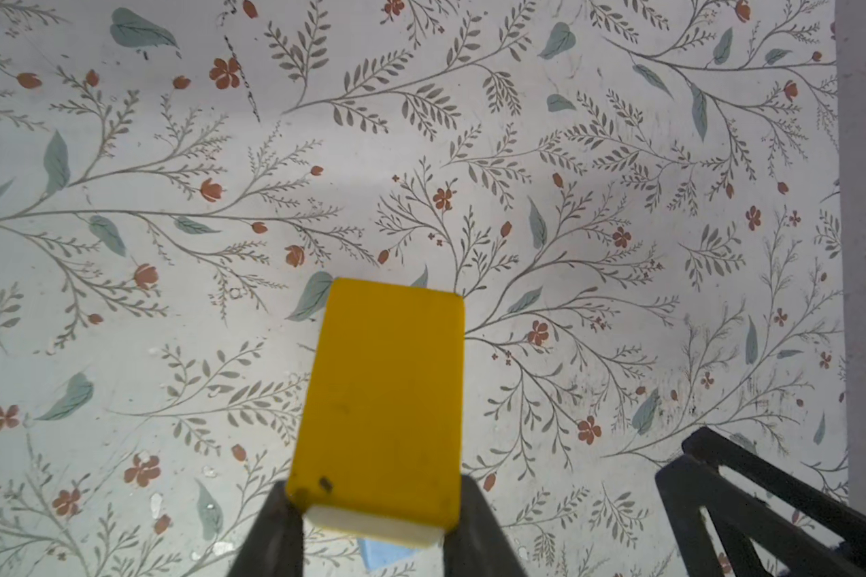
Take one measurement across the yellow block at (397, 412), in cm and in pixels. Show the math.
Real size ~ 2.9 cm
Edges: (307, 394), (460, 425)
Apparent size = sqrt((460 - 307)**2 + (425 - 394)**2) = 156 px
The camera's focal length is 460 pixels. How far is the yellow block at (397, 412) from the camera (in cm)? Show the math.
Distance from the camera = focal length * real size / apparent size = 460 * 2.9 / 156 = 8.6 cm
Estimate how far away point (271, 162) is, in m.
0.258
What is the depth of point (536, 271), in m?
0.305
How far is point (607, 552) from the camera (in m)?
0.319
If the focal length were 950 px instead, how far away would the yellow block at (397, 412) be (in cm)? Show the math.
Distance from the camera = focal length * real size / apparent size = 950 * 2.9 / 156 = 17.7 cm
